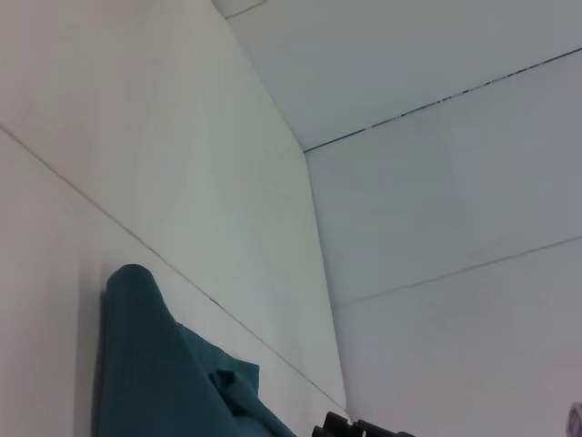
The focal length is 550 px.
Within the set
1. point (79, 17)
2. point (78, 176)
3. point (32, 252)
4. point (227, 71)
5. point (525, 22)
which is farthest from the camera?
point (525, 22)

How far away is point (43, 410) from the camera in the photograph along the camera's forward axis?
306mm

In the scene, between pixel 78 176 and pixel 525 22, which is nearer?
pixel 78 176

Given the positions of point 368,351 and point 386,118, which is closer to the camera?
point 368,351

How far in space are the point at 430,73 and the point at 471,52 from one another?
0.263ft

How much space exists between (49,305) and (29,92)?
15.2 centimetres

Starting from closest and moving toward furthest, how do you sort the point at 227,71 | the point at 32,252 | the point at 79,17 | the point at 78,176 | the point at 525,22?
the point at 32,252
the point at 78,176
the point at 79,17
the point at 227,71
the point at 525,22

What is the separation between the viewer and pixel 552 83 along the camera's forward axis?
1.04m

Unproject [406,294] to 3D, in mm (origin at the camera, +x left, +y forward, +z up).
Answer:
(-212, 974, -127)

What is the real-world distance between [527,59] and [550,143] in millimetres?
191

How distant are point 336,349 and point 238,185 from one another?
1.291 feet

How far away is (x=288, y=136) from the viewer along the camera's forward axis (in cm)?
114.3

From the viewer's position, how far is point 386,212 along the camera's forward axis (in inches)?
41.96

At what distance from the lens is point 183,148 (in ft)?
1.98

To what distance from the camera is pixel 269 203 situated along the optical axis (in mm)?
859

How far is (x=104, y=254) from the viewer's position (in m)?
0.41

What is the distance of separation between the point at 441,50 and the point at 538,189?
0.31 m

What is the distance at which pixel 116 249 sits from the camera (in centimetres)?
42.3

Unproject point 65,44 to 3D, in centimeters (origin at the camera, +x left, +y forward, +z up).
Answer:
(17.7, 44.9, 14.3)

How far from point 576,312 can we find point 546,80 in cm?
45.2

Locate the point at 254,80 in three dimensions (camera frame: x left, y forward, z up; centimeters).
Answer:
(5.6, 101.0, 25.7)

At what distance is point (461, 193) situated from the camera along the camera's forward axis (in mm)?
1014

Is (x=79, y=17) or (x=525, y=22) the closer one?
(x=79, y=17)
